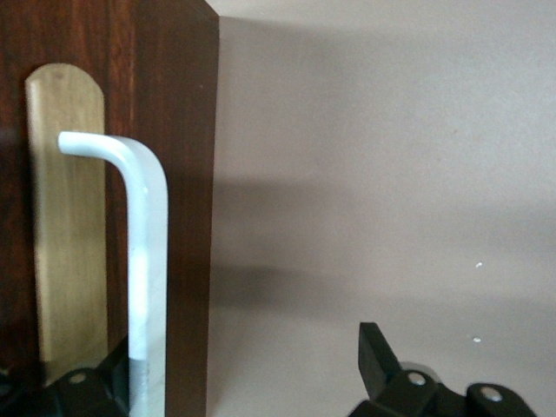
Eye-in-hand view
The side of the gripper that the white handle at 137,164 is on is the left.
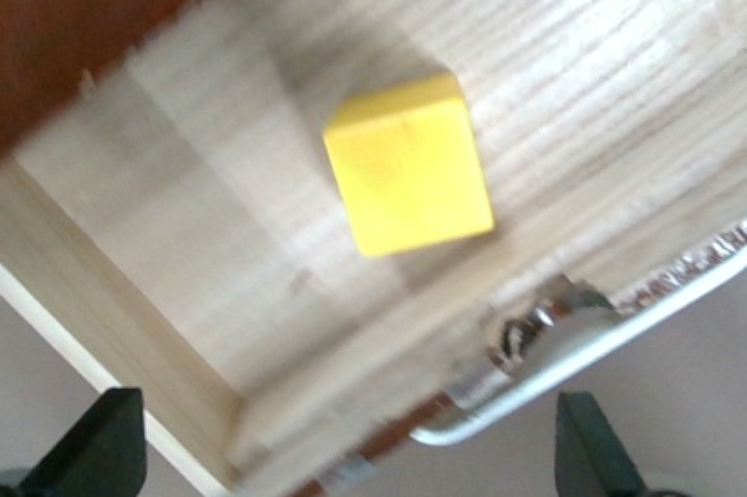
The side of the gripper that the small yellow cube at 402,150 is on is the right.
